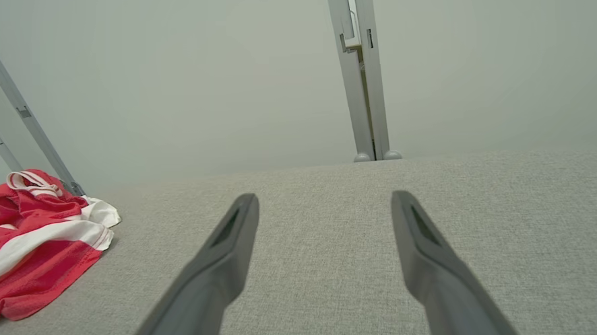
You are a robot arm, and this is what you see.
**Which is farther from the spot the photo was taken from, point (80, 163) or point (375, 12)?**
point (80, 163)

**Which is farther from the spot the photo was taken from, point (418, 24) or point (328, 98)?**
point (328, 98)

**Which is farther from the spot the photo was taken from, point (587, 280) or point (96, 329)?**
point (96, 329)

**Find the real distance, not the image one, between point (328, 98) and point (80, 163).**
about 0.858 metres

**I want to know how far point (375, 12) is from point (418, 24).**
about 0.083 metres

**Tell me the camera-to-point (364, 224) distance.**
about 0.327 metres

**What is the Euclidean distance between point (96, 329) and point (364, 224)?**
about 0.264 metres

